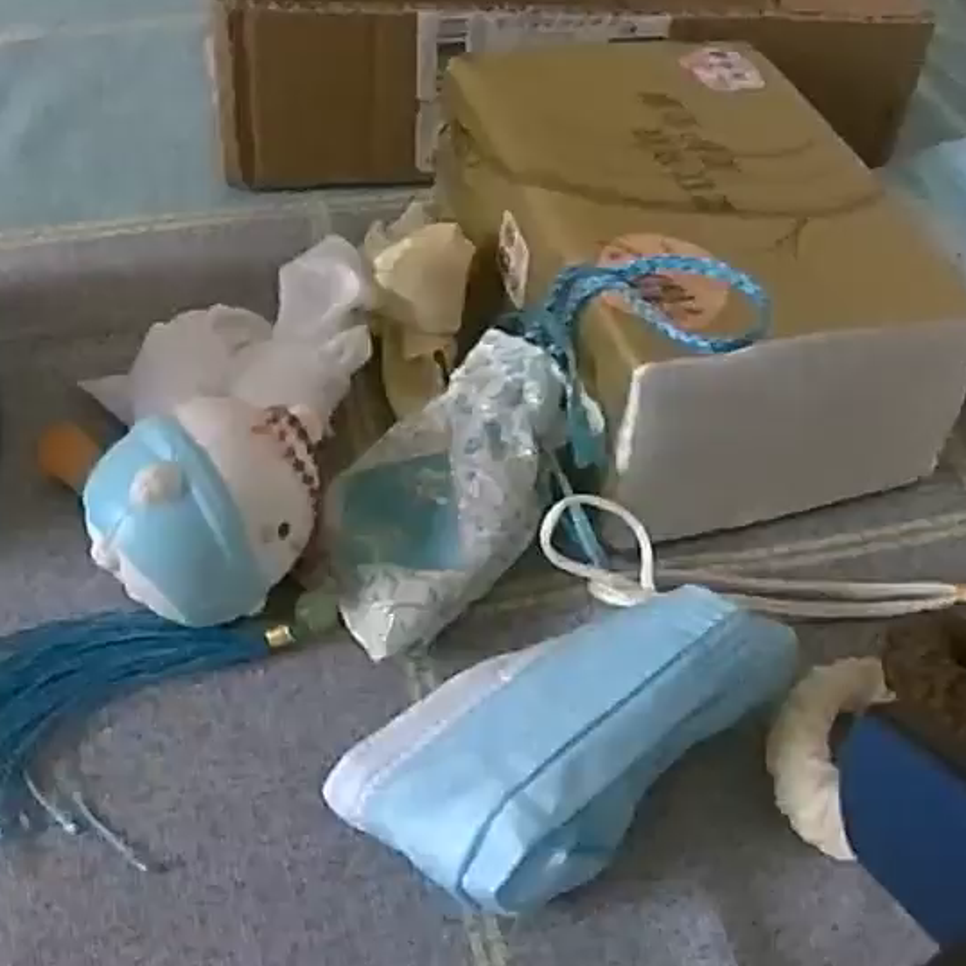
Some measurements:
What is the longest measurement of the blue face mask at (507, 781)?
7.9 cm

How much is the width of the blue face mask at (507, 781)?
3.9 cm

